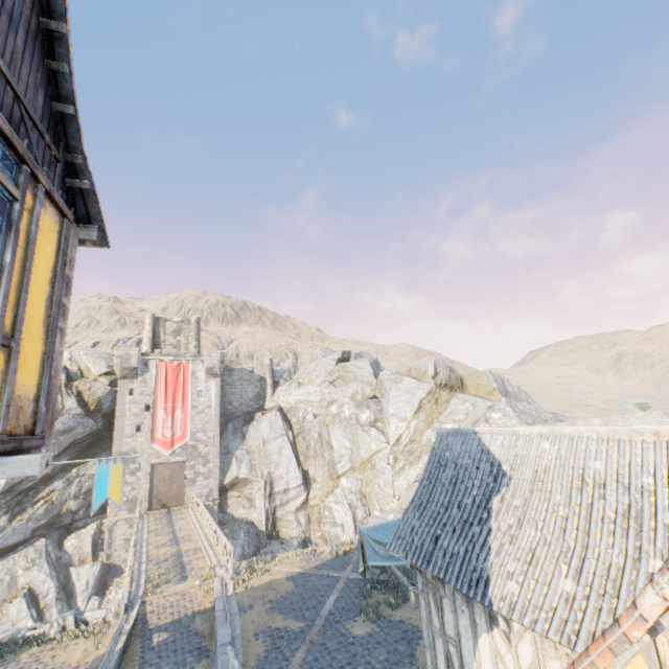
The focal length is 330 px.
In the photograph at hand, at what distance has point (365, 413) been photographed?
3400 centimetres

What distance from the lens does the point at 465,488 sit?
8766mm

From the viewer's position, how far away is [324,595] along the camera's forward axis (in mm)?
13766

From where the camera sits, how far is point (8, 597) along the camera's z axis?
23531 millimetres

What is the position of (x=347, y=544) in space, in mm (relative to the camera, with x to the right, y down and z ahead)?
(742, 11905, 19000)

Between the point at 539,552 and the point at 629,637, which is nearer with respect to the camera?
the point at 629,637

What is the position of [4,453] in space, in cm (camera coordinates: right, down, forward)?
(-335, 120, 339)

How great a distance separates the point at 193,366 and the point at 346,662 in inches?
1154

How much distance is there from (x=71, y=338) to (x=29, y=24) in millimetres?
88982

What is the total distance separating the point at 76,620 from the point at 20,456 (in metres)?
15.3

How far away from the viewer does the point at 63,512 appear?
27.8 m

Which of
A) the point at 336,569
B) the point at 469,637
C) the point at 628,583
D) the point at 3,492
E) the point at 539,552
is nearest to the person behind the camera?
the point at 628,583

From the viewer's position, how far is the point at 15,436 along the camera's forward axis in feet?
11.1

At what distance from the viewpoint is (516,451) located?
834 centimetres

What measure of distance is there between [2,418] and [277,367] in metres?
41.1

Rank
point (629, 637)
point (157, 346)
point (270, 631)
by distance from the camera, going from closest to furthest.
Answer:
1. point (629, 637)
2. point (270, 631)
3. point (157, 346)

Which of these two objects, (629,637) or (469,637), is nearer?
(629,637)

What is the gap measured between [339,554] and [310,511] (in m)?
15.4

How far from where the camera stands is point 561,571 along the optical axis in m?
6.00

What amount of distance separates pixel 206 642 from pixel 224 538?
211 inches

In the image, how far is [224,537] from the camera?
1748cm

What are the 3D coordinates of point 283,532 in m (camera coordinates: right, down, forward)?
(-4.71, 18.39, 31.05)

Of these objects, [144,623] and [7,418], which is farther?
[144,623]
